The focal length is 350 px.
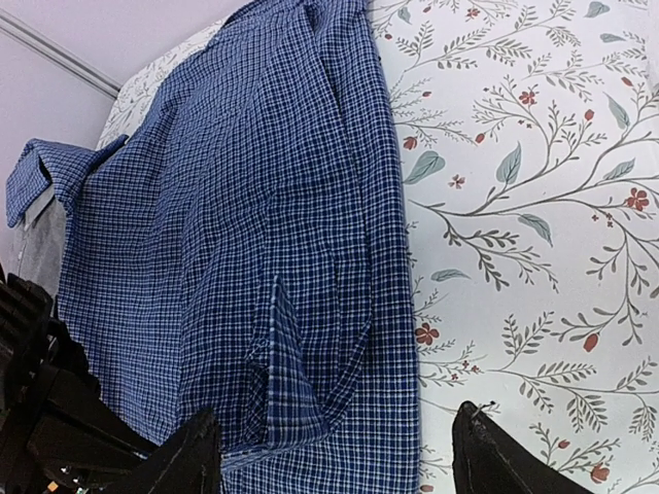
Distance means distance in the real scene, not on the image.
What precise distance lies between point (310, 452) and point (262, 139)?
0.260m

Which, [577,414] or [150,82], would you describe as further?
[150,82]

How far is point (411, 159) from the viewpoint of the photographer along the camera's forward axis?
0.245 meters

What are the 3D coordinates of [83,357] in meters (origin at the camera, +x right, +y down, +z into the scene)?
(-0.145, 0.066, 0.163)

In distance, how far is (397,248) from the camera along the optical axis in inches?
8.70

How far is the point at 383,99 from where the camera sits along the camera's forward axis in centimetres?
26.0

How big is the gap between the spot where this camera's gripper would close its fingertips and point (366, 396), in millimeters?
121

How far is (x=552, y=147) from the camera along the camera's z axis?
0.195 meters

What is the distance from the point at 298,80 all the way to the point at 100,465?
1.059ft

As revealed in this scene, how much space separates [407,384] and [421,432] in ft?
0.111

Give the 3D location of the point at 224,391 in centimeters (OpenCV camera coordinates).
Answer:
(-7.8, 10.8, 23.5)

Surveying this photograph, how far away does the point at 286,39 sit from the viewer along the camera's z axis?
31.4 centimetres

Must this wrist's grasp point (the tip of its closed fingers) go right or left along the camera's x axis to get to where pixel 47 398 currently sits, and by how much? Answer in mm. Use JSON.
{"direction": "left", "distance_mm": 129}

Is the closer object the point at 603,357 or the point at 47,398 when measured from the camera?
the point at 47,398

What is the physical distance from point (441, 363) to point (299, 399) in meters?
0.086

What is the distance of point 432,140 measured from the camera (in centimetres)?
24.0

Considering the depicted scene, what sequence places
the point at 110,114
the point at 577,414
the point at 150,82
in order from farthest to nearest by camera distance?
the point at 110,114, the point at 150,82, the point at 577,414

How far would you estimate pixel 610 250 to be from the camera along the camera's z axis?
6.40 inches

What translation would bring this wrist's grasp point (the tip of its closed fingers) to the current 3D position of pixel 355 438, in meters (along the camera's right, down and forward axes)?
(0.014, 0.071, 0.106)

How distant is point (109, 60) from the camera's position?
57.8 cm

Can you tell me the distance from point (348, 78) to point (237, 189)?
0.141 m

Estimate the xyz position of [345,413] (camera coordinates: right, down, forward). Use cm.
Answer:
(0.9, 10.8, 20.8)

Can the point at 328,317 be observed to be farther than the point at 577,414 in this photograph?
Yes

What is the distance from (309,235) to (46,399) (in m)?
0.201

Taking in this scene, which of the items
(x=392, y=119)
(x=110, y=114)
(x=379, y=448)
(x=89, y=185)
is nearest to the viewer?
(x=379, y=448)

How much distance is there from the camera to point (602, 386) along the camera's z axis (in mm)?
145

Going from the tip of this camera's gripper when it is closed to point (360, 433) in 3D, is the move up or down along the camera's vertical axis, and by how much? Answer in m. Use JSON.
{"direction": "down", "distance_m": 0.067}
